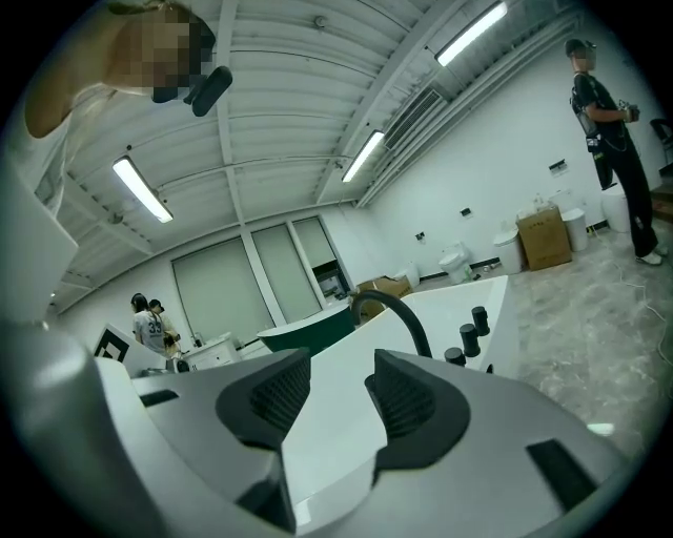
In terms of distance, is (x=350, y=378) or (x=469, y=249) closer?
(x=350, y=378)

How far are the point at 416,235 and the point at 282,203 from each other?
3.127m

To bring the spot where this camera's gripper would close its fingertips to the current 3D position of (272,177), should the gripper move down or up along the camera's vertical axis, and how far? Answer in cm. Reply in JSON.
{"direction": "up", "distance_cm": 161.6}

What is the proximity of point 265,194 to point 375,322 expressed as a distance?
2.940m

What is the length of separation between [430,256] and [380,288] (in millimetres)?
1711

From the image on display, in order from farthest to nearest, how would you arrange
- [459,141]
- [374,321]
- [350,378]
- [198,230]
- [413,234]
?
1. [413,234]
2. [198,230]
3. [459,141]
4. [374,321]
5. [350,378]

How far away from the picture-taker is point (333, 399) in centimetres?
73.3

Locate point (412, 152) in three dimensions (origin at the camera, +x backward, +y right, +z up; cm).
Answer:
(-245.1, 142.6, 220.5)

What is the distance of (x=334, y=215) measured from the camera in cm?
394.9

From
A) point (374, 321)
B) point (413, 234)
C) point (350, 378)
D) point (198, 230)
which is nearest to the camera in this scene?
point (350, 378)

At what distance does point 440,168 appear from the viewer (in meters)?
2.425

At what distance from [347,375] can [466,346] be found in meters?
0.698

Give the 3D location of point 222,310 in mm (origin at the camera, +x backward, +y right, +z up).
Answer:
(-2649, -2241, -812)

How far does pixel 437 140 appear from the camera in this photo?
2151mm

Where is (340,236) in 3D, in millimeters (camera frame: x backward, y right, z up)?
(-3866, 66, 790)

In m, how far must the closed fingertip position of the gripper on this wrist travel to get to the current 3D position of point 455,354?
0.349

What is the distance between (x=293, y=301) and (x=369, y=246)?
234.9 cm

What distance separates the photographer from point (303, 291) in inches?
131.78

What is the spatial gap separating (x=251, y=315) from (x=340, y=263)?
2258 millimetres

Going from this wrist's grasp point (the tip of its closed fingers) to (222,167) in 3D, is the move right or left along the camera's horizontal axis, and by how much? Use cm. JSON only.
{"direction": "left", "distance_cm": 138.6}

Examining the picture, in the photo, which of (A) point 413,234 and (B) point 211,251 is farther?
(A) point 413,234

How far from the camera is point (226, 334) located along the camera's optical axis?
229.3cm

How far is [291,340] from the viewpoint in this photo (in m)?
1.608

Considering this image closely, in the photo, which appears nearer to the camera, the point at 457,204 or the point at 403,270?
the point at 457,204

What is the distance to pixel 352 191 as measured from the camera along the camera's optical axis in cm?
385.8

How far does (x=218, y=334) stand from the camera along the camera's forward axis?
8.249 feet

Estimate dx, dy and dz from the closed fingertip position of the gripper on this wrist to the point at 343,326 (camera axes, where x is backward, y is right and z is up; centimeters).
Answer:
(-179.9, 8.0, -66.1)
